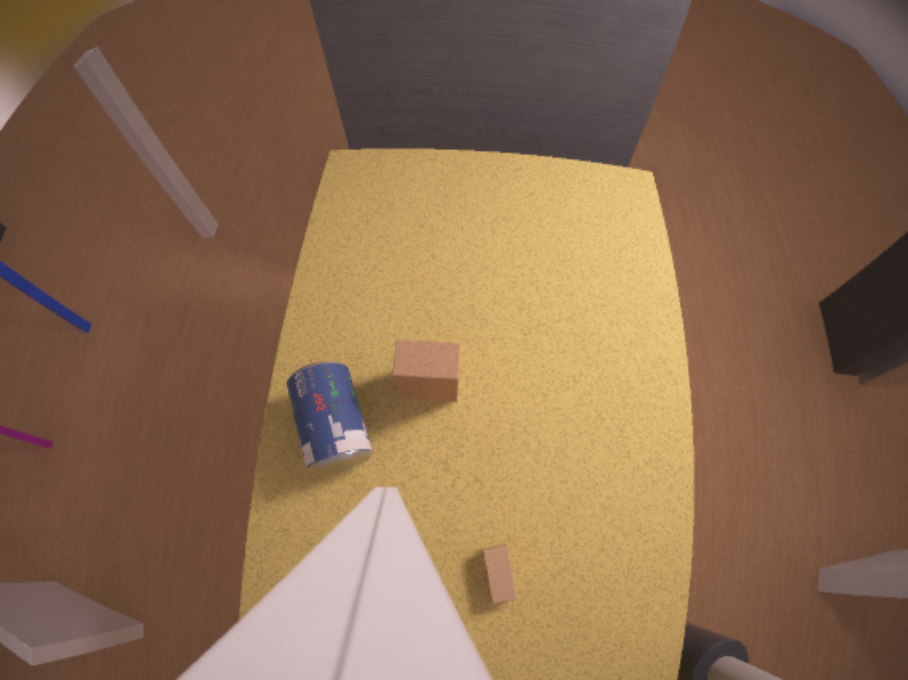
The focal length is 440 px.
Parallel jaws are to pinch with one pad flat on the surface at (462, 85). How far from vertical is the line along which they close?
90°
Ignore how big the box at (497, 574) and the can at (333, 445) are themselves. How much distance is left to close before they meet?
0.157 m
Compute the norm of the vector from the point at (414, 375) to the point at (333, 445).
0.108 m
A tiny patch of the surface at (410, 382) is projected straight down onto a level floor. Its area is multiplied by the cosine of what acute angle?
89°
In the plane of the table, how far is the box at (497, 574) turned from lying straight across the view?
79°
